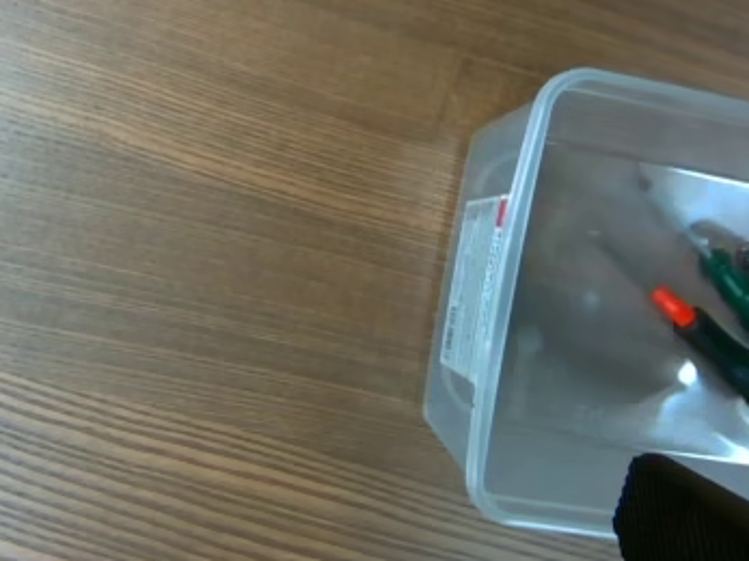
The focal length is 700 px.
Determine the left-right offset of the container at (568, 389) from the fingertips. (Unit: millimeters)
Right 149 mm.
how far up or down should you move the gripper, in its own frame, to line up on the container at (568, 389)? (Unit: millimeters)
Down 169 mm.
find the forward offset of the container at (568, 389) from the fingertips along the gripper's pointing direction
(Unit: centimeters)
23.8 cm.
